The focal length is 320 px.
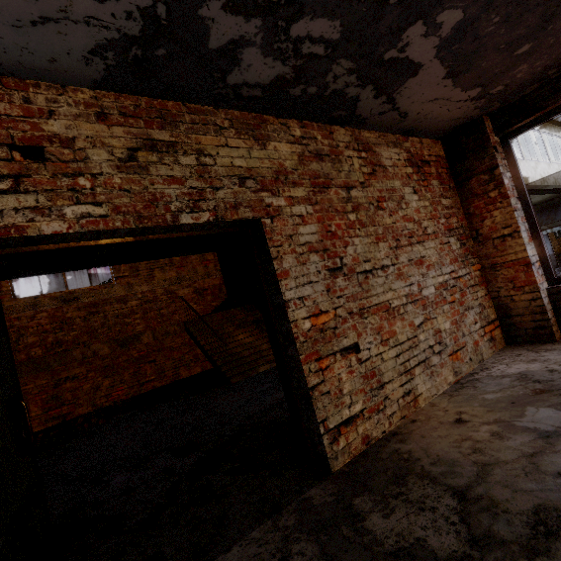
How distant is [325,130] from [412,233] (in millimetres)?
1620

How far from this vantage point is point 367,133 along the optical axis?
153 inches

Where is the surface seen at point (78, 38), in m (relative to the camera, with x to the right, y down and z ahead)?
(-1.15, -1.38, 1.84)

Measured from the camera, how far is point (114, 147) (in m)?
2.19

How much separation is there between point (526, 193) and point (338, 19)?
3.76 meters

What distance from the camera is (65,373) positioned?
29.4ft

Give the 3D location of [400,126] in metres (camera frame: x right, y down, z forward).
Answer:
(1.50, -1.93, 4.04)

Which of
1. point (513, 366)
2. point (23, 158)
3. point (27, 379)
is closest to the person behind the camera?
point (23, 158)

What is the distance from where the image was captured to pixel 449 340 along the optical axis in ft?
12.7

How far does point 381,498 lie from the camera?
2096 mm

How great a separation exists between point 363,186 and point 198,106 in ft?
6.29

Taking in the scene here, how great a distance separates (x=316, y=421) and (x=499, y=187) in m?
4.05

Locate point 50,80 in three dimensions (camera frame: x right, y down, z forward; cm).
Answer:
(-147, -127, 205)

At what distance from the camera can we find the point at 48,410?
8.57 metres

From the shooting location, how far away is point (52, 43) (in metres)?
1.82

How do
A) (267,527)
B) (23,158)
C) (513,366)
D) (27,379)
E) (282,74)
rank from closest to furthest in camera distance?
(23,158), (267,527), (282,74), (513,366), (27,379)

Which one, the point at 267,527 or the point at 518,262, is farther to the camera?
the point at 518,262

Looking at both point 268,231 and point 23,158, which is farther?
point 268,231

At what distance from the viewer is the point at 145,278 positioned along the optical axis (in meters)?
10.8

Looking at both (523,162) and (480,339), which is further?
(523,162)

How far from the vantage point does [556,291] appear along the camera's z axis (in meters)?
4.22

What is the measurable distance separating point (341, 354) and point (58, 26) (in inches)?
116

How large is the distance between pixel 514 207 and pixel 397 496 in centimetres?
410
